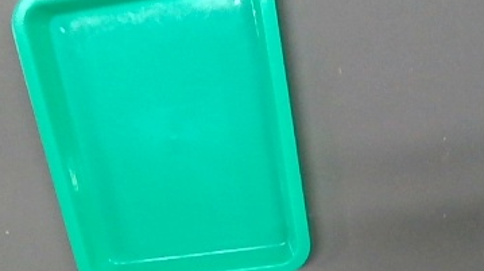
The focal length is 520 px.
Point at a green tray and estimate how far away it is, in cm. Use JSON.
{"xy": [153, 69], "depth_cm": 54.9}
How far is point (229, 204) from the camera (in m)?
0.586
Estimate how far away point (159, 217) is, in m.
0.595
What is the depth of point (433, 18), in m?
0.521
